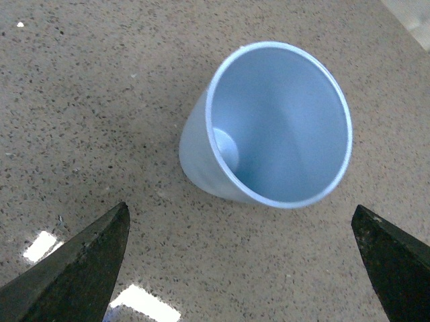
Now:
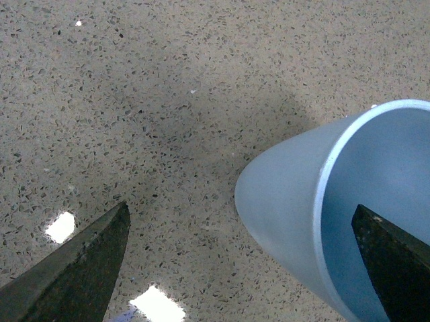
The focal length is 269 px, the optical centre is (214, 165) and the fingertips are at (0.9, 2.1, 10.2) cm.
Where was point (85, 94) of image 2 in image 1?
[35, 85]
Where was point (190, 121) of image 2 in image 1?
[134, 100]
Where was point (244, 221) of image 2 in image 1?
[192, 179]
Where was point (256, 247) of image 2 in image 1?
[206, 202]
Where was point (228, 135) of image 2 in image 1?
[169, 110]
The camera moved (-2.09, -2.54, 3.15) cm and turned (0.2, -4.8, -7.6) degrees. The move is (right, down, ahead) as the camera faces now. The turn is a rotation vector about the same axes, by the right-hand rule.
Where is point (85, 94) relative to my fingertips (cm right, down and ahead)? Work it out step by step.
In image 1: (35, 85)
Lens distortion: small
Corrected for the turn = (35, 85) rotated by (-0.2, 4.8, 7.6) degrees = (77, 69)
Parallax in y = 69 − 94 = -25 px
Pixels from centre = 69 − 165 = -96 px
Depth = (focal length × move down − pixels from centre × move ahead) ÷ parallax = (269 × (-2.54) − (-96) × 3.15) ÷ (-25) = (-683.26 − (-302.4)) ÷ (-25) = -380.86 ÷ (-25) = 15.2 cm
Right of the camera = (x − centre x) × depth ÷ focal length = (85 − 214) × 15.2 ÷ 269 = -7.3 cm
Down from the camera = (y − centre y) × depth ÷ focal length = (94 − 165) × 15.2 ÷ 269 = -4.0 cm
Offset = (right, down, depth) − fingertips = (-7.3, -4.0, 15.2) − (0.9, 2.1, 10.2) = (-8.2, -6.1, 5.0) cm
If I closed now, would that point be between the fingertips? no
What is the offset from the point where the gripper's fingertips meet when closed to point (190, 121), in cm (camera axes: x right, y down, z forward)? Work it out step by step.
In image 1: (134, 100)
Lens distortion: small
Corrected for the turn = (134, 100) rotated by (-0.2, 4.8, 7.6) degrees = (167, 94)
Parallax in y = 94 − 121 = -27 px
Pixels from centre = 94 − 165 = -71 px
Depth = (focal length × move down − pixels from centre × move ahead) ÷ parallax = (269 × (-2.54) − (-71) × 3.15) ÷ (-27) = (-683.26 − (-223.65)) ÷ (-27) = -459.61 ÷ (-27) = 17.0 cm
Right of the camera = (x − centre x) × depth ÷ focal length = (190 − 214) × 17.0 ÷ 269 = -1.5 cm
Down from the camera = (y − centre y) × depth ÷ focal length = (121 − 165) × 17.0 ÷ 269 = -2.8 cm
Offset = (right, down, depth) − fingertips = (-1.5, -2.8, 17.0) − (0.9, 2.1, 10.2) = (-2.4, -4.9, 6.8) cm
If I closed now, would that point be between the fingertips? no
